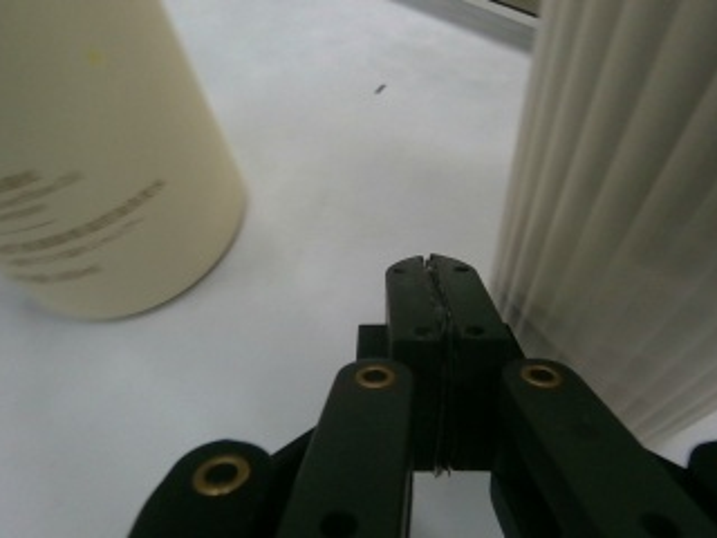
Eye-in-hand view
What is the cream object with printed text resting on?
It is resting on a white surface.
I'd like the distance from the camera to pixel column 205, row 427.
By my estimate, pixel column 205, row 427 is 134 mm from the camera.
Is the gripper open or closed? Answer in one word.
Closed
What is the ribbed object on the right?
It looks like a whitish, translucent container with vertical ridges.
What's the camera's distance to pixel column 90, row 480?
Seen from the camera, pixel column 90, row 480 lies at a depth of 130 mm.
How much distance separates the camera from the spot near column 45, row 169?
The scene depth at the spot near column 45, row 169 is 107 mm.
